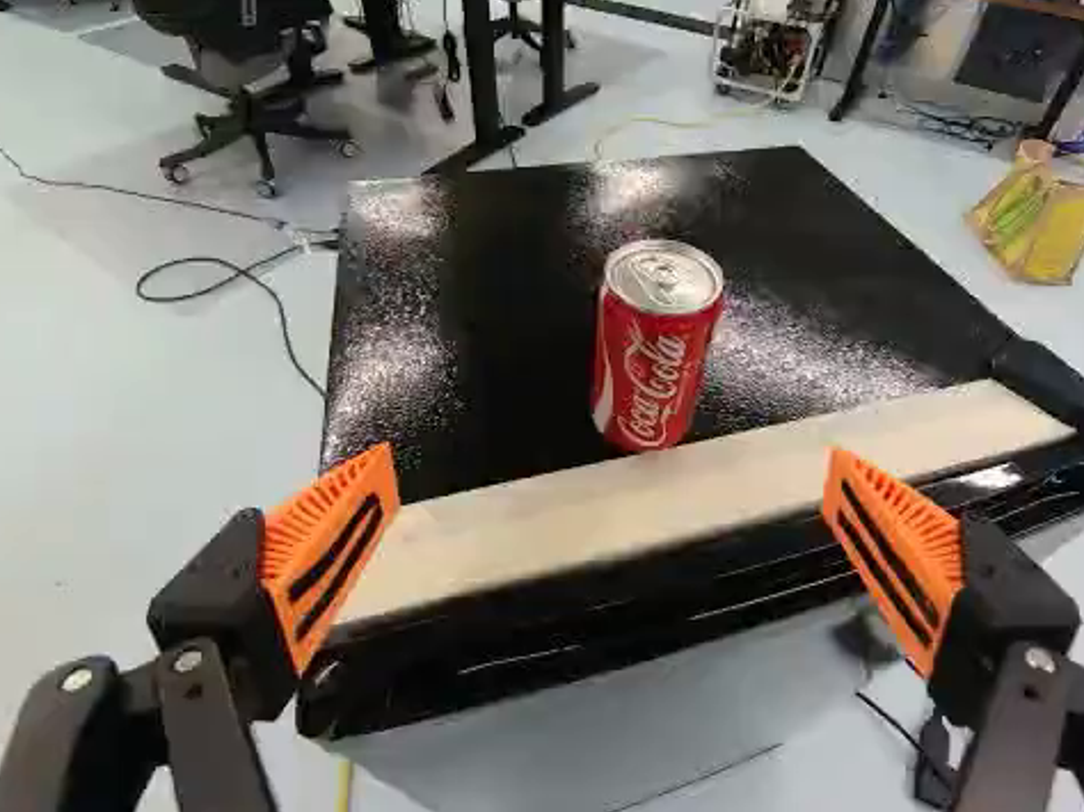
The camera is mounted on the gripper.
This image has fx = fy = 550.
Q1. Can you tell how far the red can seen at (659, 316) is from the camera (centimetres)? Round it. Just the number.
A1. 24

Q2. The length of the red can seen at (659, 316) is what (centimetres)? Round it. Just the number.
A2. 11

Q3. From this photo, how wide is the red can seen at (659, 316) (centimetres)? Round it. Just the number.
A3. 5

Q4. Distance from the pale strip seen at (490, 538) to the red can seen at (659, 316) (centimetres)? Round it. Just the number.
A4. 13

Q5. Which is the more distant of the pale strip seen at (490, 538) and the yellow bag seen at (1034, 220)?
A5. yellow bag

